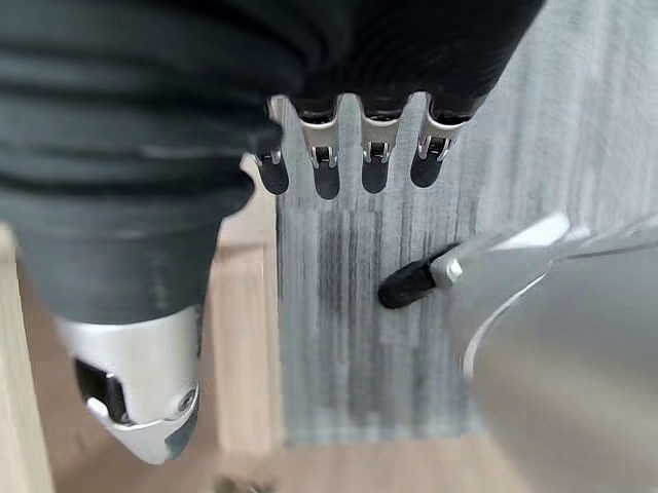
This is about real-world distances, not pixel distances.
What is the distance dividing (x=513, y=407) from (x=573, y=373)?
42 millimetres

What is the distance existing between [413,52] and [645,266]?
0.179m

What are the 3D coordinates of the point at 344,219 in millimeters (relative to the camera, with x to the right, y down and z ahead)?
(56, -76, 579)

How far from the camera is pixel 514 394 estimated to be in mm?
177

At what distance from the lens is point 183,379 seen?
0.245 ft

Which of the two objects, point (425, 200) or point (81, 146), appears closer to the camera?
point (81, 146)

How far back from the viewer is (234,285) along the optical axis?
493mm

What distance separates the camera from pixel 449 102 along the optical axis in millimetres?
96

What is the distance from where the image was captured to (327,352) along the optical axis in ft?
1.990

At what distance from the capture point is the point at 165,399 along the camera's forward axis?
0.074 meters

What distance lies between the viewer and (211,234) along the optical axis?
0.062 m

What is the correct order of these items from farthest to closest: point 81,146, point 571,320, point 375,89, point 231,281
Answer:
point 231,281
point 571,320
point 375,89
point 81,146

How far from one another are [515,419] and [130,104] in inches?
8.49

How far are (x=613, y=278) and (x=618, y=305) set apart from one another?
0.023 meters

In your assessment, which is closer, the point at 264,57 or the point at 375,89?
the point at 264,57

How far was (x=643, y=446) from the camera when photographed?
11.1cm

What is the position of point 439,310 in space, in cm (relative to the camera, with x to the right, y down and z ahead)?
(22.1, 8.7, 56.9)

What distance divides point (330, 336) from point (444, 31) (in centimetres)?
57.2

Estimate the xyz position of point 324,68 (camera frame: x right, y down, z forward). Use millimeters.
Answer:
(2, -44, 74)

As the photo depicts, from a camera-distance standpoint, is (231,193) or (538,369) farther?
(538,369)

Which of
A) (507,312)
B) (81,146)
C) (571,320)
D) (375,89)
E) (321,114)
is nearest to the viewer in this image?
(81,146)

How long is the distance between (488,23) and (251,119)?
4.9cm

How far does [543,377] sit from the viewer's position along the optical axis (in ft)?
0.532
